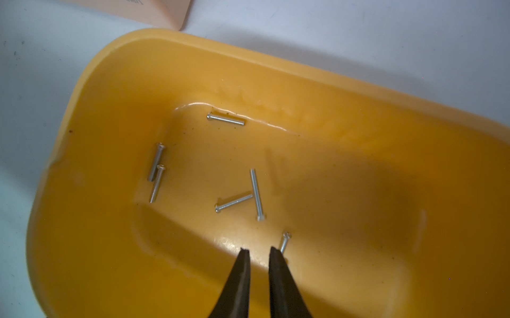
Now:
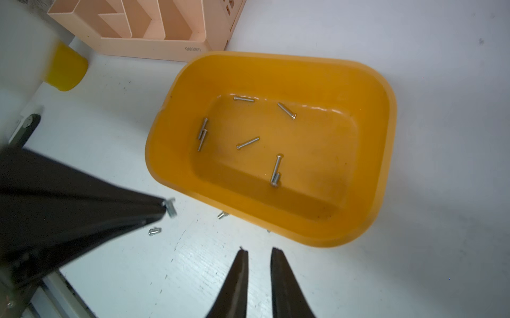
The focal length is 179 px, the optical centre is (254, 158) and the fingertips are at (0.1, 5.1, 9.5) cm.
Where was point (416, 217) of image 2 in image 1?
out of view
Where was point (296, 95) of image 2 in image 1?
[322, 128]
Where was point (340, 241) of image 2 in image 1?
out of view
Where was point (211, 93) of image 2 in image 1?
[166, 99]
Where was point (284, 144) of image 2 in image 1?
[296, 210]
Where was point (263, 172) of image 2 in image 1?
[260, 256]
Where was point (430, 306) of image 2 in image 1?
out of view
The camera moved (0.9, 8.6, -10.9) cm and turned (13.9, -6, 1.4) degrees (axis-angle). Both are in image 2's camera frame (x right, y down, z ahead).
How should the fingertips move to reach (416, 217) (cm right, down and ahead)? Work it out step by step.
In image 1: out of view, so can't triangulate
Depth by eye: about 17.8 cm
Right of the camera: about 16.2 cm
Down from the camera: about 5.5 cm
From the fingertips = (right, down, depth) - fingertips = (16.2, 5.5, 17.8) - (0.1, 5.1, 9.5) = (16.1, 0.4, 8.3) cm
Is that point where the fingertips would close? no
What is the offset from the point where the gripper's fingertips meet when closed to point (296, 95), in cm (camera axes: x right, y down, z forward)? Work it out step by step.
In image 1: (322, 128)
Lens distortion: small
Corrected for the turn = (322, 128) rotated by (-13.9, 6, -1.4) degrees = (343, 169)
Parallax in y = 169 - 95 = 74 px
Pixels from centre = 169 - 158 = 11 px
Depth = (focal length * move down - pixels from centre * move ahead) / parallax = (179 * 8.6 - 11 * (-10.9)) / 74 = (1539.4 - (-119.9)) / 74 = 1659.3 / 74 = 22.4 cm
Right of the camera: about 5.3 cm
Down from the camera: about -7.3 cm
From the fingertips = (right, down, depth) - fingertips = (5.3, -7.3, 22.4) - (0.1, 5.1, 9.5) = (5.2, -12.4, 12.9) cm
Is that point where the fingertips would close? no
